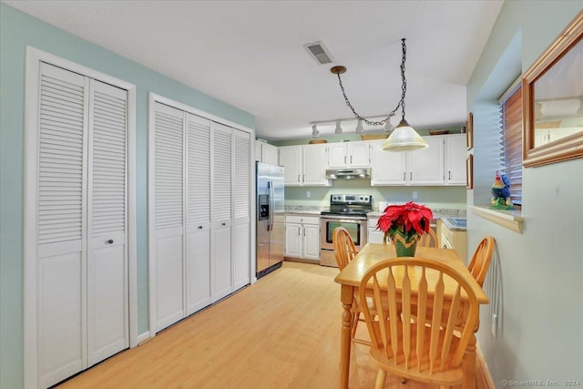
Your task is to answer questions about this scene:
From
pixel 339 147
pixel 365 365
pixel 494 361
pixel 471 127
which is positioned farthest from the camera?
pixel 339 147

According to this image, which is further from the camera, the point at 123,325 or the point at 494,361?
the point at 123,325

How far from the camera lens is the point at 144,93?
2.53 metres

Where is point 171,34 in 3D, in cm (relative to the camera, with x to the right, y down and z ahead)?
(-84, -112, 201)

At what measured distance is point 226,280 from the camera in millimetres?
3570

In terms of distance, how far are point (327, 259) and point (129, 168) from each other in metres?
3.52

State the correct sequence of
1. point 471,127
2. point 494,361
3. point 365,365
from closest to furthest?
point 494,361, point 365,365, point 471,127

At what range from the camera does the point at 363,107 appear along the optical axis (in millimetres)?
3699

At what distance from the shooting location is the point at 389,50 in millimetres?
2219

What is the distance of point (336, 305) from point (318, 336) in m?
0.76

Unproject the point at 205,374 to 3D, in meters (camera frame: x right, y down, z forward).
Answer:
(-0.62, 1.29, 2.06)

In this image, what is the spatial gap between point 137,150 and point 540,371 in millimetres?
2876

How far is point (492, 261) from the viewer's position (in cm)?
189

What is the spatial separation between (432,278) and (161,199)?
2.33 meters

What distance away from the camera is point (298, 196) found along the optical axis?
19.5ft

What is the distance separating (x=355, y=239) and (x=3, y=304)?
13.7 ft

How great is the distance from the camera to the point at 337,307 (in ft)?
10.6

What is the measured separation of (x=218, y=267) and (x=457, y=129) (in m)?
4.30

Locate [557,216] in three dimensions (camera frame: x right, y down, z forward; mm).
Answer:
(940, 77, 1016)

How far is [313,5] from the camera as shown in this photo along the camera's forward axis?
1.69 meters

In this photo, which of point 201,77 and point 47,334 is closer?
point 47,334

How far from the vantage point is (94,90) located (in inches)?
84.5

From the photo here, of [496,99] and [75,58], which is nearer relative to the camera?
[75,58]
